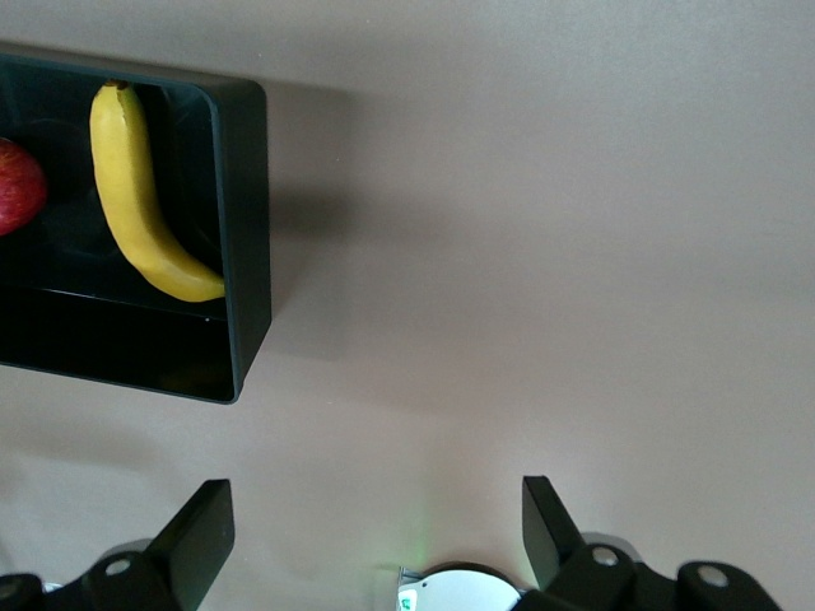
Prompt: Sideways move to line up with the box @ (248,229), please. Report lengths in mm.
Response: 108 mm to the left, approximately.

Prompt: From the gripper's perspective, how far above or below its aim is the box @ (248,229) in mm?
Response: You need 94 mm up.

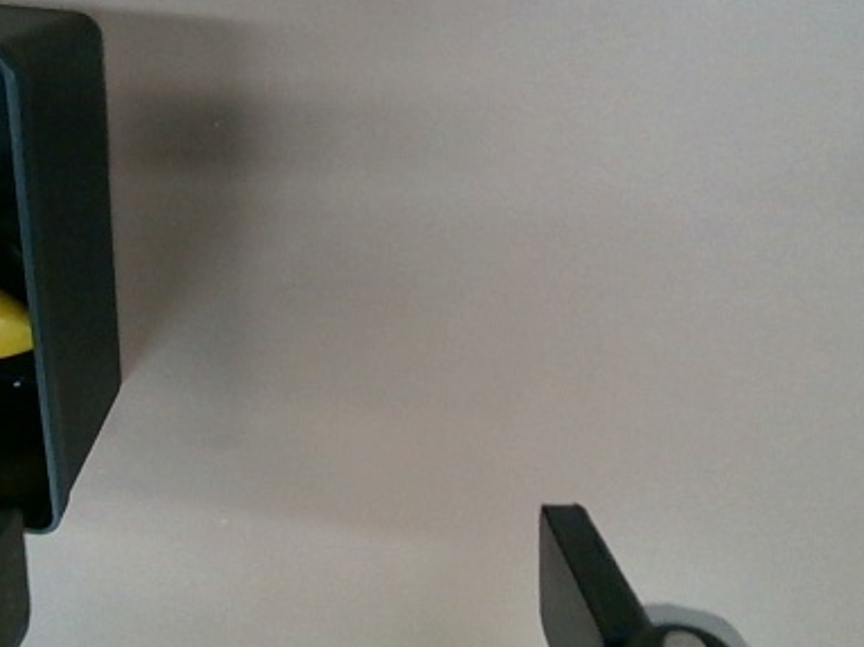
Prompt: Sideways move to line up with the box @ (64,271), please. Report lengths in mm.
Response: 113 mm to the left, approximately.

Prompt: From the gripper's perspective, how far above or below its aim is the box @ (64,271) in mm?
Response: You need 3 mm up.

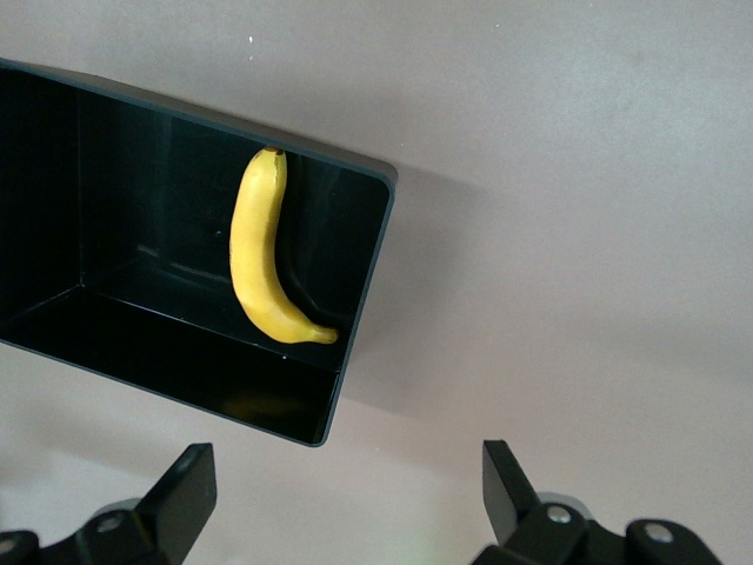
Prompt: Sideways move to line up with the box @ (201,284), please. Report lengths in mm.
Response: 168 mm to the left, approximately.

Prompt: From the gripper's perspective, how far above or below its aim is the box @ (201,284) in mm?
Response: You need 25 mm up.

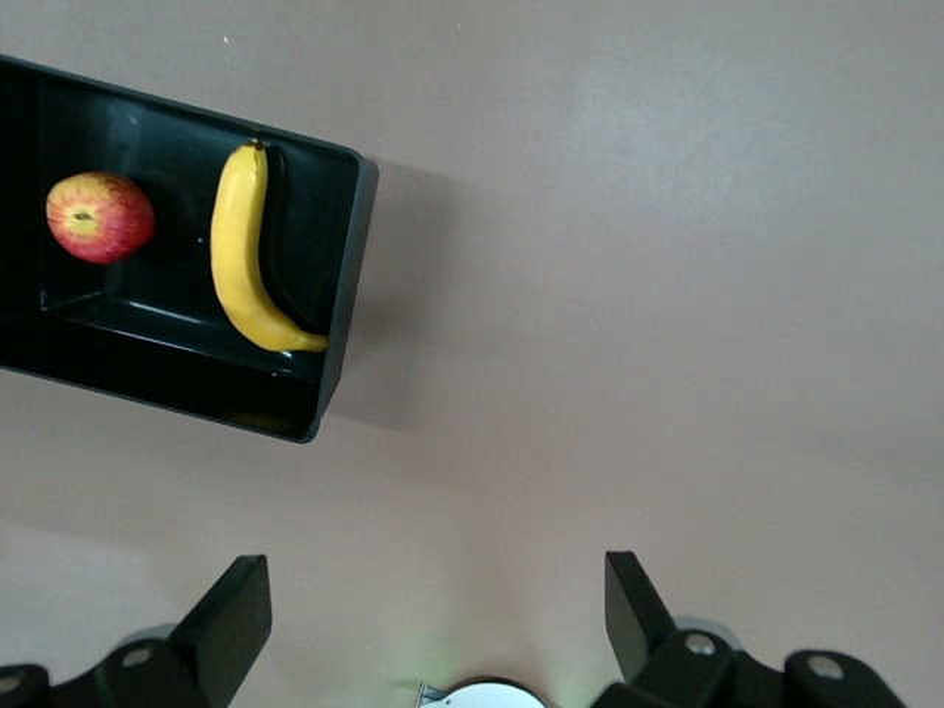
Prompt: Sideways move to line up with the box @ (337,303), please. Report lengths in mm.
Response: 92 mm to the left, approximately.

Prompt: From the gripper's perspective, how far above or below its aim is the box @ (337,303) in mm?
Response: You need 68 mm up.

